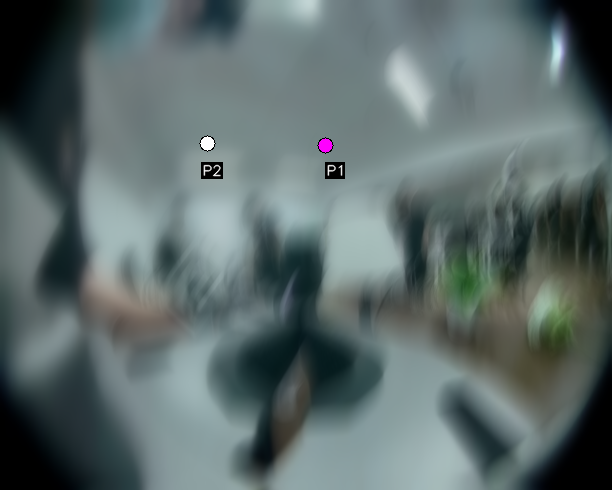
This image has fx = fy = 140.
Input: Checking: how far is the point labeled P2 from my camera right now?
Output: about 8.7 feet
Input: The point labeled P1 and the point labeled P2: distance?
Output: about 10.5 feet
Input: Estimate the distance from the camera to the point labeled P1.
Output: about 12.5 feet
